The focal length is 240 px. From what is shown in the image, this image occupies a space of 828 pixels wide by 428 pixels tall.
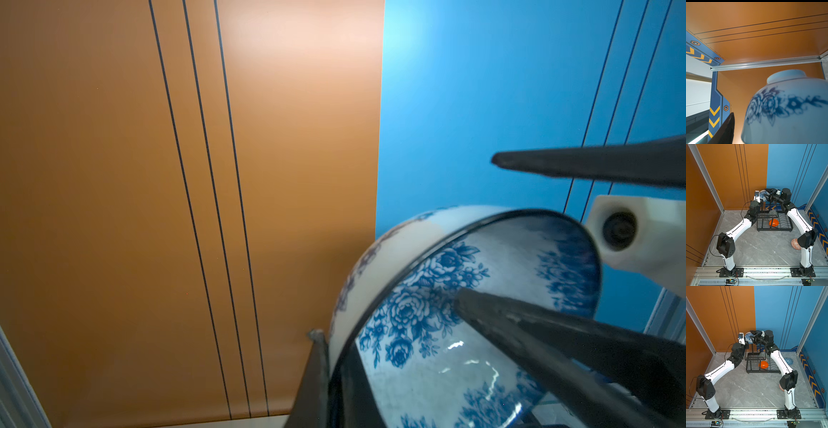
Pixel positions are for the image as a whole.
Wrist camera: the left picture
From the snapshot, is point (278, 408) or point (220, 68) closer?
point (220, 68)

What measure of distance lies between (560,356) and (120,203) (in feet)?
1.52

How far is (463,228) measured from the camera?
0.07 metres

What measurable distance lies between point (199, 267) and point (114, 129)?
0.21m

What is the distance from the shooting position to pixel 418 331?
0.443ft

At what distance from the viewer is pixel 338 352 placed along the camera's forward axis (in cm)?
7.4

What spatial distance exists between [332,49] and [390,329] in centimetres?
31.4

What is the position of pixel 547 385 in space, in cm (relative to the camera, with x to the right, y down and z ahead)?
(6.1, 4.7, 6.9)

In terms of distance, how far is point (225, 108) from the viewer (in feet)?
1.05

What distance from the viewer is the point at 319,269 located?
1.311 ft

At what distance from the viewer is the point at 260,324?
421mm

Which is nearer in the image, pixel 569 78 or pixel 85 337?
pixel 569 78

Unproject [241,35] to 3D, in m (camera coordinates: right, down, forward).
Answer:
(-0.115, -0.203, 0.298)

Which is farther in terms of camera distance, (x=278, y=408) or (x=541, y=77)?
(x=278, y=408)

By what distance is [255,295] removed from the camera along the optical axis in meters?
0.40

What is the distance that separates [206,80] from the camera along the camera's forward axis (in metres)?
0.31

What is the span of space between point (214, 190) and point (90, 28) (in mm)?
219

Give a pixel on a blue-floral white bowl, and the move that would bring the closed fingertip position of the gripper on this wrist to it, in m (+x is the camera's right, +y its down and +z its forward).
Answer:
(420,303), offset (0.049, -0.002, 0.040)
